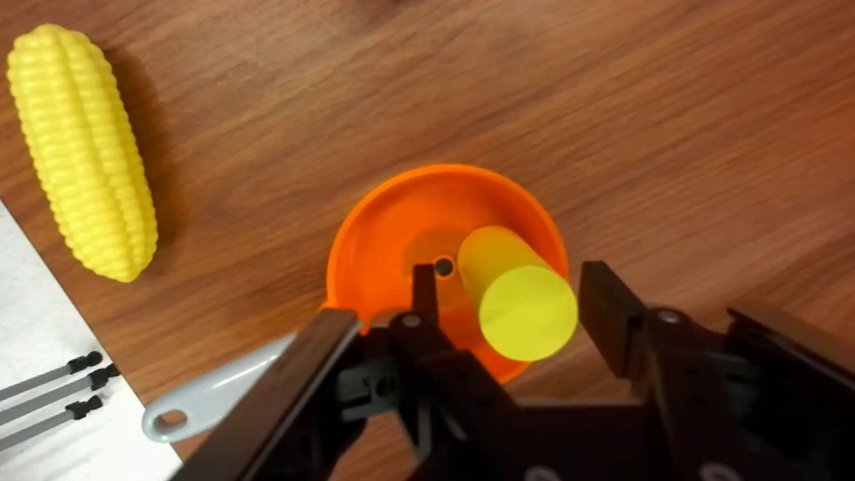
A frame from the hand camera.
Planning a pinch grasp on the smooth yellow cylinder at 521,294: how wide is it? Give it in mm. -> 26 mm
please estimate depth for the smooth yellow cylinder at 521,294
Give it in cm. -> 13.9 cm
